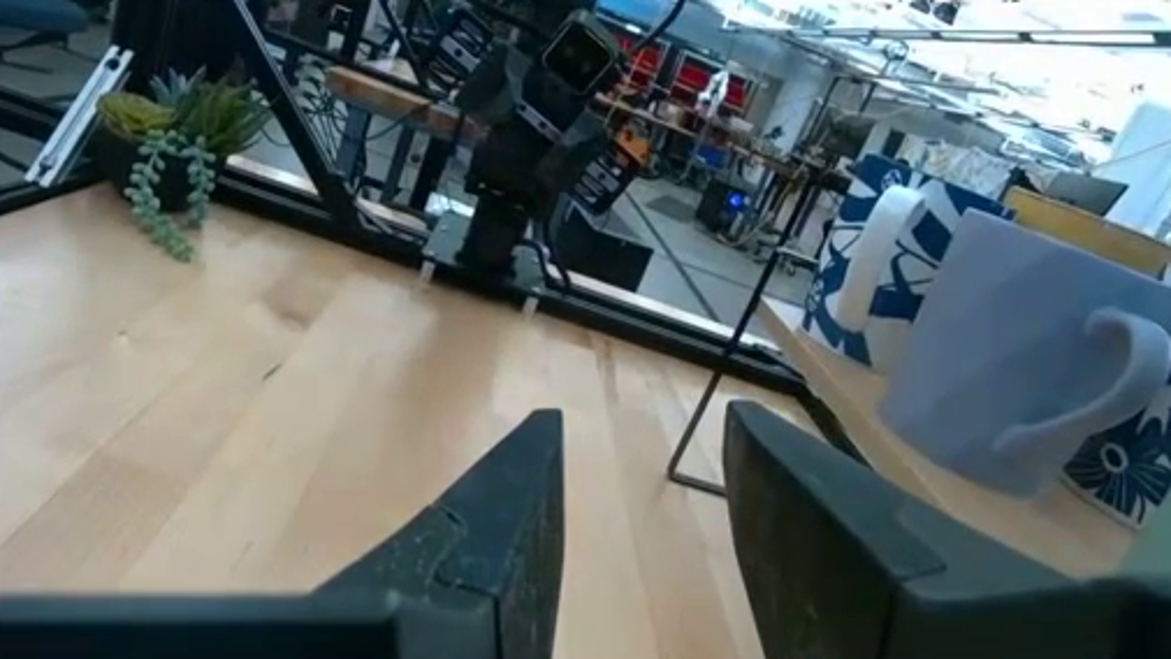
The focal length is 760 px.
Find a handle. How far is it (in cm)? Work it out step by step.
Position in the image: (900, 200)
Endpoints: (841, 325), (905, 188)
Size in the image = √((905 - 841)² + (325 - 188)²) = 151 px
Physical size ≈ 7.7 cm
Depth = focal length · physical size / size in the image = 760 · 7.7 / 151 = 38.8 cm
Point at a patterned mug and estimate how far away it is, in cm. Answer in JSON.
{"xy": [1123, 469], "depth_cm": 32.3}
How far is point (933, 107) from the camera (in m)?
4.77
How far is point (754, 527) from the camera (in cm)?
8.9
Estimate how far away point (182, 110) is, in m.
0.64
